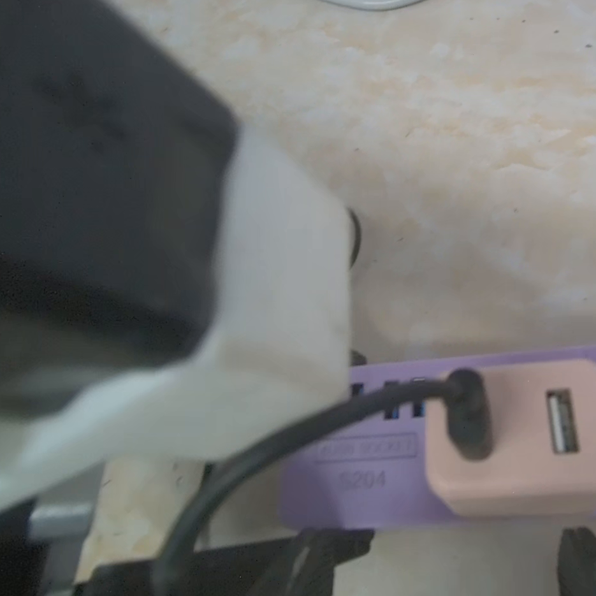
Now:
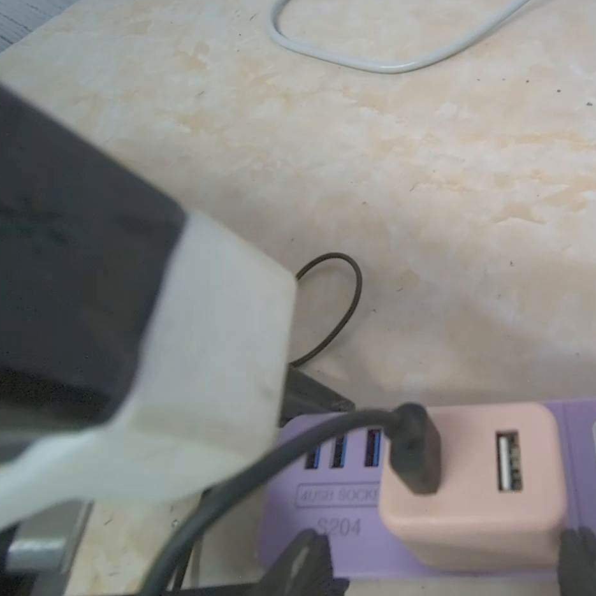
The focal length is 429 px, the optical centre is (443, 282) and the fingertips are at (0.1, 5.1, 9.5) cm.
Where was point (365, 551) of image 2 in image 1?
[392, 504]
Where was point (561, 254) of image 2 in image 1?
[566, 200]
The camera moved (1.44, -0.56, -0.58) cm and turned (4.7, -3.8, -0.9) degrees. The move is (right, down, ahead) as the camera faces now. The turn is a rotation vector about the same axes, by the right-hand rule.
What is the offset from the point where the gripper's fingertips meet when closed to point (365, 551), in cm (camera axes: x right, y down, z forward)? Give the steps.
Match in image 1: (392, 504)
Lens distortion: small
With the camera's turn undone = (392, 504) rotated by (-4.7, 3.8, 0.9) degrees = (415, 548)
Parallax in x = 415 - 365 = 50 px
Pixels from centre = 415 - 443 = -28 px
Depth = (focal length * move right - pixels from centre * move ahead) / parallax = (429 * 1.44 - (-28) * (-0.58)) / 50 = (617.76 - 16.24) / 50 = 601.52 / 50 = 12.0 cm
Right of the camera ≈ -2.2 cm
Down from the camera ≈ 7.0 cm
Offset = (right, down, depth) - fingertips = (-2.2, 7.0, 12.0) - (0.1, 5.1, 9.5) = (-2.3, 1.9, 2.5) cm
Would closing now pinch that exact spot? no
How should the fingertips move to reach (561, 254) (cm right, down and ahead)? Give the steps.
Match in image 1: (566, 200)
Lens distortion: small
With the camera's turn undone = (566, 200) rotated by (-4.7, 3.8, 0.9) degrees = (597, 237)
Parallax in x = 597 - 561 = 36 px
Pixels from centre = 597 - 443 = 154 px
Depth = (focal length * move right - pixels from centre * move ahead) / parallax = (429 * 1.44 - 154 * (-0.58)) / 36 = (617.76 - (-89.32)) / 36 = 707.08 / 36 = 19.6 cm
Right of the camera = (x - centre x) * depth / focal length = (561 - 443) * 19.6 / 429 = 5.4 cm
Down from the camera = (y - centre y) * depth / focal length = (254 - 282) * 19.6 / 429 = -1.3 cm
Offset = (right, down, depth) - fingertips = (5.4, -1.3, 19.6) - (0.1, 5.1, 9.5) = (5.3, -6.4, 10.1) cm
Would closing now pinch that exact spot? no
